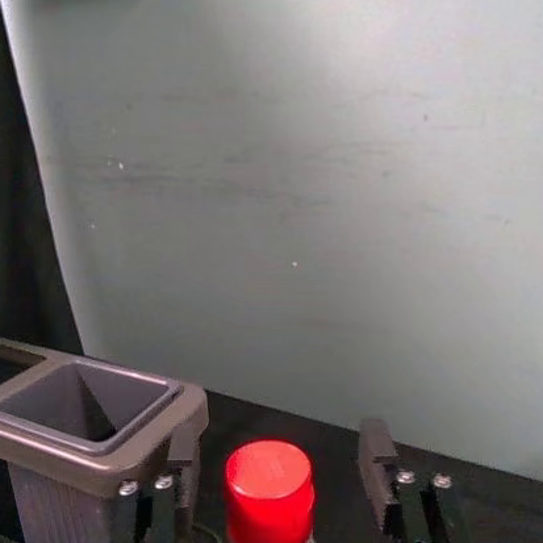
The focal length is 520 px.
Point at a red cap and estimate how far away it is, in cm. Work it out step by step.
Location: (268, 472)
Edge pixels: (226, 497), (312, 492)
Span in pixels = sqrt((312 - 226)**2 + (497 - 492)**2) = 86 px
Real span ~ 2.9 cm
Distance = focal length * real span / span in pixels = 520 * 2.9 / 86 = 17.5 cm
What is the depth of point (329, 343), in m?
0.779
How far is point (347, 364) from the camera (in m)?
0.773
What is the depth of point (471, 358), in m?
0.678
